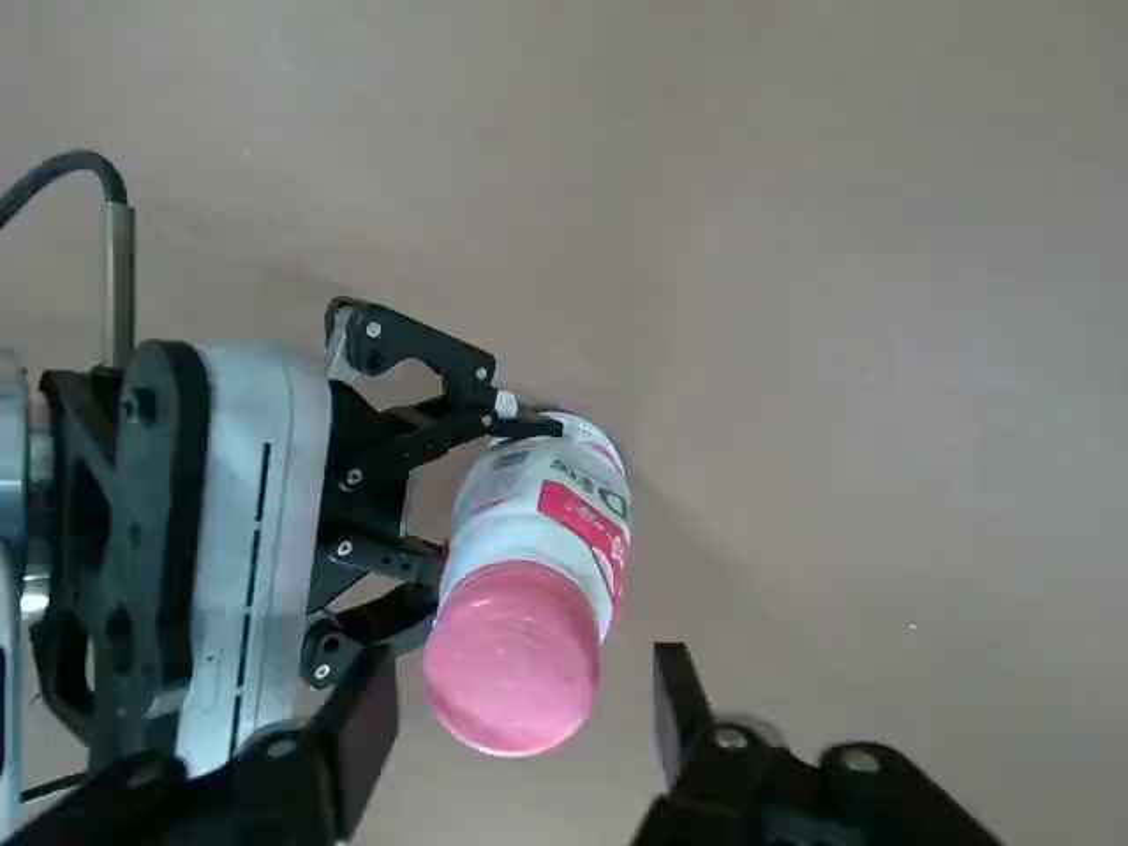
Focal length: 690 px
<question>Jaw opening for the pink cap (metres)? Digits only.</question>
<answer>0.036</answer>
